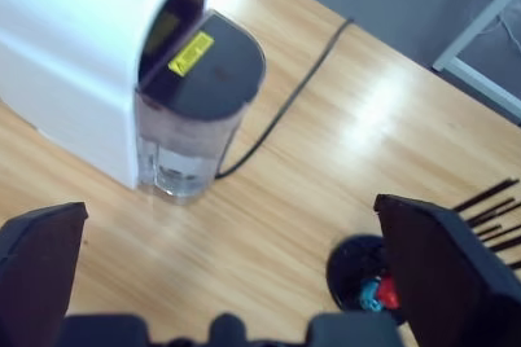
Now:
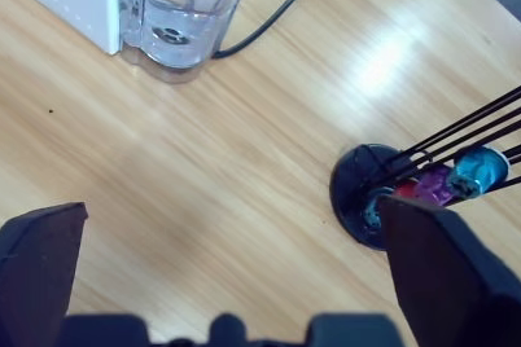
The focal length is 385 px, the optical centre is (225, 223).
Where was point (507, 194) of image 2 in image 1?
hidden
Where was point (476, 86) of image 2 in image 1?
[445, 167]
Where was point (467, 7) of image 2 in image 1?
[429, 99]
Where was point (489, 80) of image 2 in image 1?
[456, 161]
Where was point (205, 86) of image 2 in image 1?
[210, 202]
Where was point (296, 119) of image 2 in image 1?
[290, 220]
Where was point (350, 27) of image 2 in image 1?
[328, 134]
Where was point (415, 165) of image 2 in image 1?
hidden
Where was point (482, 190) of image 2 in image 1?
hidden
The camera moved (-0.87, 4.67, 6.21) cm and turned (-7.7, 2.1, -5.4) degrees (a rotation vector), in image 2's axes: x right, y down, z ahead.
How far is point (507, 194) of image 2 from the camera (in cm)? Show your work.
Match in image 1: hidden, so can't triangulate
Estimated depth ~ 43.3 cm
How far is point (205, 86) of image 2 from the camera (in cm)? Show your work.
Match in image 1: (210, 202)
Lens distortion: small
Without the rotation = (210, 202) rotated by (7.7, -2.1, 5.4) degrees = (200, 147)
Shift in y = 147 - 86 = 61 px
Pixels from centre = 147 - 223 = -76 px
Depth = (focal length * move down - pixels from centre * move ahead) / shift = (385 * 4.67 - (-76) * 6.21) / 61 = (1797.95 - (-471.96)) / 61 = 2269.91 / 61 = 37.2 cm
